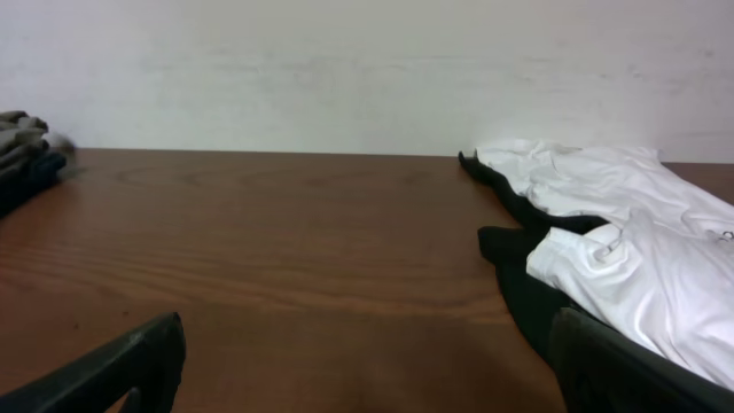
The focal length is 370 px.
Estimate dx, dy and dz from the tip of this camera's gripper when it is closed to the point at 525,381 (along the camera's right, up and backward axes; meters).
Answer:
(0.118, -0.093, -0.173)

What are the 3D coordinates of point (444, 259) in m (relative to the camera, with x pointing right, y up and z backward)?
(0.084, -0.057, -0.387)

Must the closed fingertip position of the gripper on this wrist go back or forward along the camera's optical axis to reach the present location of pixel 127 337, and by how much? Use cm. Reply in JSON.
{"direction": "back", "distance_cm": 1.7}

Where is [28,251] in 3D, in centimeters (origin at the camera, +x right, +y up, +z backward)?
(-37.3, -5.2, -40.9)

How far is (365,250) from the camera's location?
15.87 inches

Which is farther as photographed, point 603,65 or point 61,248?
point 603,65

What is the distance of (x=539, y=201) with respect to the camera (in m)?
0.437

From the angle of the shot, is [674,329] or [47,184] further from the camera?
[47,184]

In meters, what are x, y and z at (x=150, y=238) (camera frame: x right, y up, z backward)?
(-0.246, -0.038, -0.428)

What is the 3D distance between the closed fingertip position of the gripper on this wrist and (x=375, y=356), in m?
0.211

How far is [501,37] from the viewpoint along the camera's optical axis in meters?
0.507

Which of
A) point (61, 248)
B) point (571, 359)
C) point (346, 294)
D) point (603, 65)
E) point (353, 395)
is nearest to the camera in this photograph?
point (571, 359)

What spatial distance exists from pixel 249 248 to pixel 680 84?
2.025ft

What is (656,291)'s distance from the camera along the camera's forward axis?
29.9 cm

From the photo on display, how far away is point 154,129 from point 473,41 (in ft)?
1.752

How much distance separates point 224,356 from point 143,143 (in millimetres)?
510

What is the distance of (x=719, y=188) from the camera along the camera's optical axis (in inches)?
19.79

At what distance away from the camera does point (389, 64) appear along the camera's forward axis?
541mm

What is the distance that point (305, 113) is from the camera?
0.592 meters

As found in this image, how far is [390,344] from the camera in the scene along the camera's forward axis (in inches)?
11.71

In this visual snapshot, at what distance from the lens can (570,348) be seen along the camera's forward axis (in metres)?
0.085

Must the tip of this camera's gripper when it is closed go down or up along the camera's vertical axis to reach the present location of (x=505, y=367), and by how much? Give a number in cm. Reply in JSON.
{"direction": "down", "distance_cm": 8.7}

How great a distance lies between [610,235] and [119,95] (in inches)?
28.24

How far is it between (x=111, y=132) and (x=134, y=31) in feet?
0.632

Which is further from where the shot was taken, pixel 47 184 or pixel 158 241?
pixel 47 184

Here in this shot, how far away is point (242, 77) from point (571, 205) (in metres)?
0.489

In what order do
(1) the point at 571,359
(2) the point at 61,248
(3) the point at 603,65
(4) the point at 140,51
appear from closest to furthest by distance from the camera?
1. (1) the point at 571,359
2. (2) the point at 61,248
3. (3) the point at 603,65
4. (4) the point at 140,51
